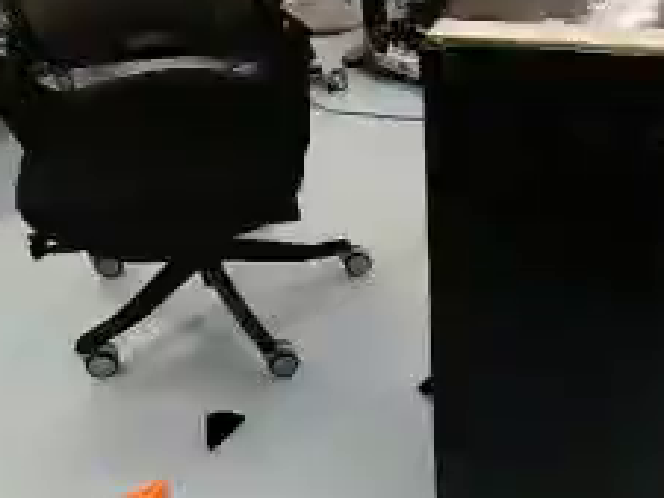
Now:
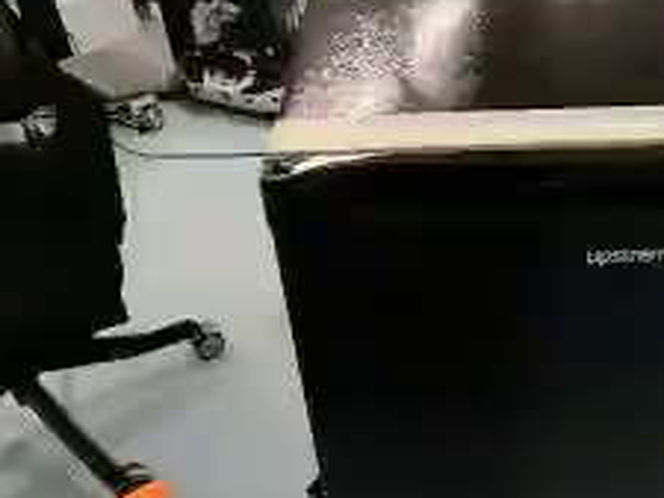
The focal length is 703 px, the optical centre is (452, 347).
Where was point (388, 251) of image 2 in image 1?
[493, 119]
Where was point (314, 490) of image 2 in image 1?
[424, 387]
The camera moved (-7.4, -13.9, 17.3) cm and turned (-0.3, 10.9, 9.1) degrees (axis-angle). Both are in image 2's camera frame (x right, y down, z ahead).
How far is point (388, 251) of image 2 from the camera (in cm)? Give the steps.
In image 1: (493, 119)
Lens distortion: small
Corrected for the turn = (493, 119) rotated by (0.3, -10.9, -9.1) degrees = (322, 119)
Shift in y = 119 - 251 = -132 px
Pixels from centre = 119 - 347 = -228 px
Depth = (focal length · move down - pixels from centre · move ahead) / shift = (703 · (-13.9) - (-228) · 17.3) / (-132) = (-9771.7 - (-3944.4)) / (-132) = -5827.3 / (-132) = 44.1 cm
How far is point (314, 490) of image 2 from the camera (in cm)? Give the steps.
In image 1: (424, 387)
Lens distortion: small
Corrected for the turn = (424, 387) rotated by (0.3, -10.9, -9.1) degrees = (295, 399)
Shift in y = 399 - 490 = -91 px
Pixels from centre = 399 - 347 = 52 px
Depth = (focal length · move down - pixels from centre · move ahead) / shift = (703 · (-13.9) - 52 · 17.3) / (-91) = (-9771.7 - 899.6) / (-91) = -10671.3 / (-91) = 117.3 cm
